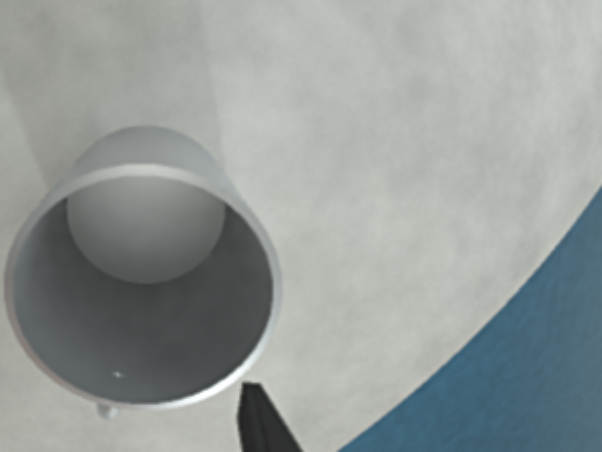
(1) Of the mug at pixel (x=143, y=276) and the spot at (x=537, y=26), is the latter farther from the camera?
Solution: Yes
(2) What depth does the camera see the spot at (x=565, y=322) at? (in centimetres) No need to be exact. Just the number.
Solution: 164
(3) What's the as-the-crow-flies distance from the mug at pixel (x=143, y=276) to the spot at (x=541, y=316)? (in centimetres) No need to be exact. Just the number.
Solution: 176
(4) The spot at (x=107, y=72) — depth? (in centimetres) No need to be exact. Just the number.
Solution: 18
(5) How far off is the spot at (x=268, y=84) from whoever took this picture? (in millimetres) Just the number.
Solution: 208
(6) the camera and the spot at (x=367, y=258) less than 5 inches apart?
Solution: No
